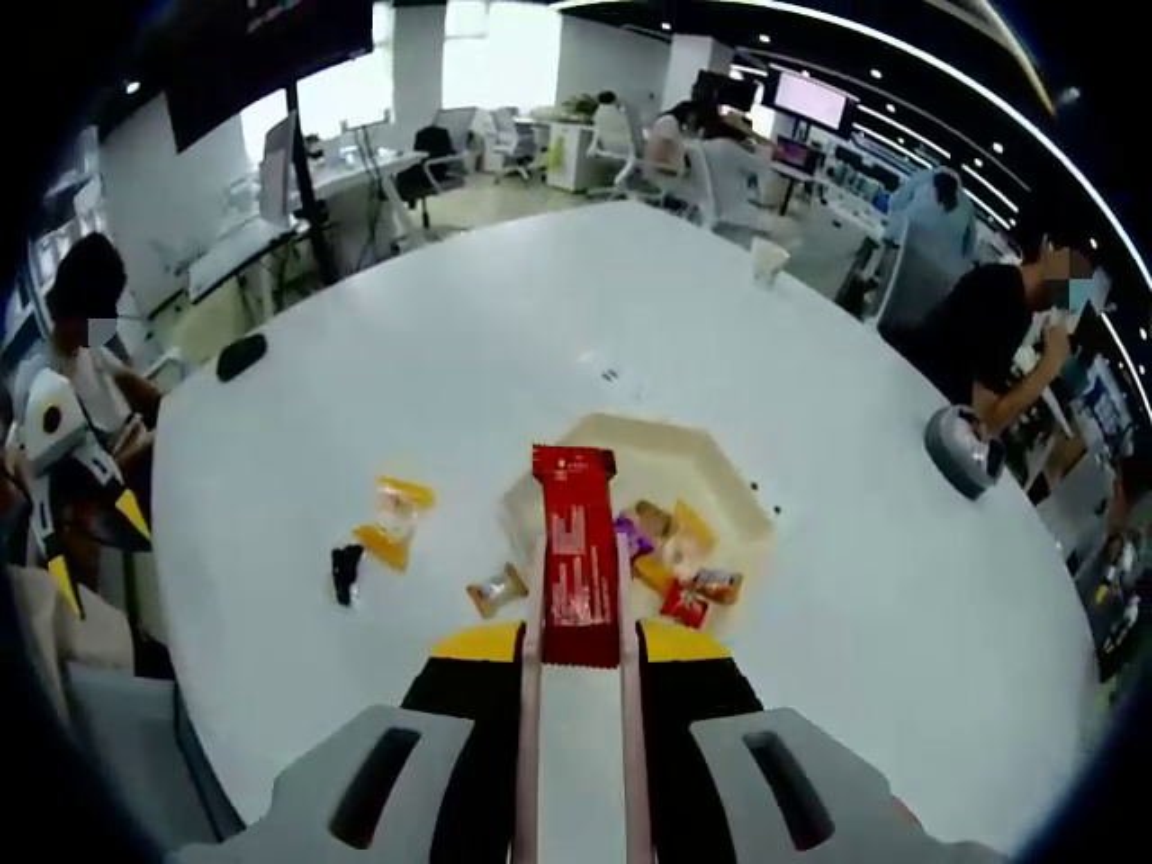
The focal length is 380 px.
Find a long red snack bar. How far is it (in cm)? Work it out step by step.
Pixel: (582, 576)
Opposite edges: (545, 557), (615, 554)
Size in the image = √((615 − 545)² + (557 − 554)²) = 70 px
Actual size ≈ 2.4 cm
Depth = focal length × actual size ÷ size in the image = 380 × 2.4 ÷ 70 = 13.0 cm
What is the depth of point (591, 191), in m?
3.139
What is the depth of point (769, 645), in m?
0.253
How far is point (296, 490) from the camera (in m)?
0.296
